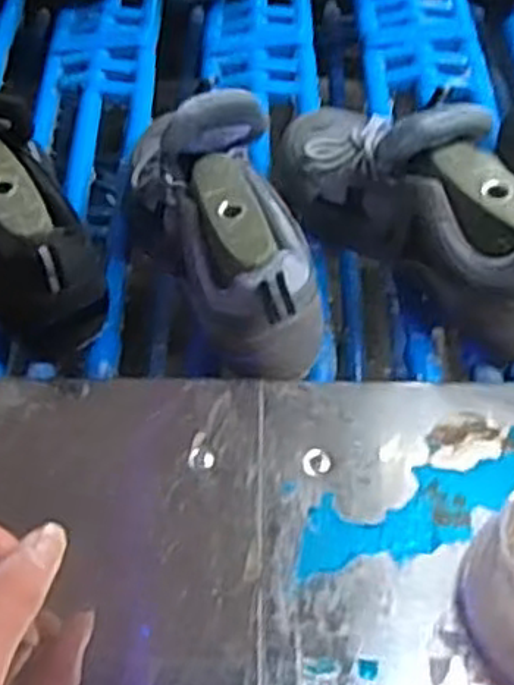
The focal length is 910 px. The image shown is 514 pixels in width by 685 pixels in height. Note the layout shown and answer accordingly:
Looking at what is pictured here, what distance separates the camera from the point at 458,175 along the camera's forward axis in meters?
0.538

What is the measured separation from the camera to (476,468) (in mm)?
505

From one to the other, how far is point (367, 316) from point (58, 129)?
0.325 metres

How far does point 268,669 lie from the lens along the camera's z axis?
1.441ft

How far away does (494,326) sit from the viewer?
55.7cm

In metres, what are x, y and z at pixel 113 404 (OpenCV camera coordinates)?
(-0.085, 0.036, 0.534)

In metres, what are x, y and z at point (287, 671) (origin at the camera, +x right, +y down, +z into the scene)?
(0.013, 0.152, 0.439)

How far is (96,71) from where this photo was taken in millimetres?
773

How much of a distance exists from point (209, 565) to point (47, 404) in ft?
0.457

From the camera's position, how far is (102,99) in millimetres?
752

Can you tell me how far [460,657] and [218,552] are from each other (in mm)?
124

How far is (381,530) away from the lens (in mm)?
482

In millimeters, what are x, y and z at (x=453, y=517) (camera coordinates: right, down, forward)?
(99, 89, 486)

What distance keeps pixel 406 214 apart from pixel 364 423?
0.436ft

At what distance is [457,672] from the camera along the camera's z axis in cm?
44.2

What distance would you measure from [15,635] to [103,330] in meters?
0.239

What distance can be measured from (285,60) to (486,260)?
1.113ft

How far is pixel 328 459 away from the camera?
507 millimetres
